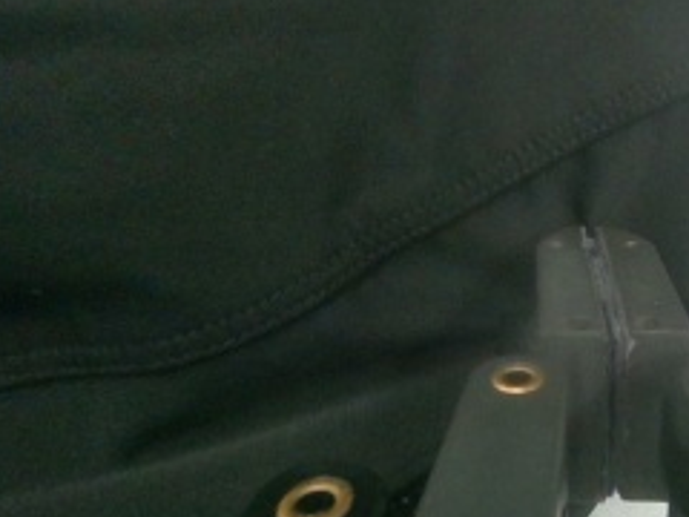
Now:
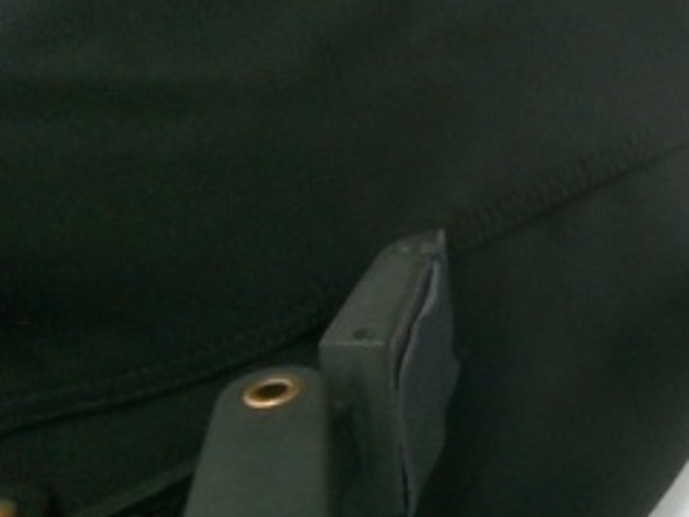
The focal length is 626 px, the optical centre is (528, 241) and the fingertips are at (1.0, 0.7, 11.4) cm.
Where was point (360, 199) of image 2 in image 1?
[381, 145]
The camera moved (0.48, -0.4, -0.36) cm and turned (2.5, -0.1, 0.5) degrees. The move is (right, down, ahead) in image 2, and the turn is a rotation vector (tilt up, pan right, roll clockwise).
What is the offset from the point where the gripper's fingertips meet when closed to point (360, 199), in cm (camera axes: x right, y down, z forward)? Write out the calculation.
Same point in image 1: (381, 145)
Lens distortion: small
With the camera's turn undone = (381, 145) rotated by (-2.5, 0.1, -0.5) degrees = (382, 174)
Shift in y = 174 - 199 = -25 px
Pixels from centre = 174 - 241 = -67 px
Depth = (focal length · move down - pixels from centre · move ahead) / shift = (626 · (-0.4) - (-67) · (-0.36)) / (-25) = (-250.4 - 24.12) / (-25) = -274.52 / (-25) = 11.0 cm
Right of the camera = (x - centre x) · depth / focal length = (360 - 528) · 11.0 / 626 = -3.0 cm
Down from the camera = (y - centre y) · depth / focal length = (199 - 241) · 11.0 / 626 = -0.7 cm
From the fingertips = (right, down, depth) - fingertips = (-3.0, -0.7, 11.0) - (1.0, 0.7, 11.4) = (-4.0, -1.4, -0.4) cm
Would the fingertips close on that exact spot? maybe
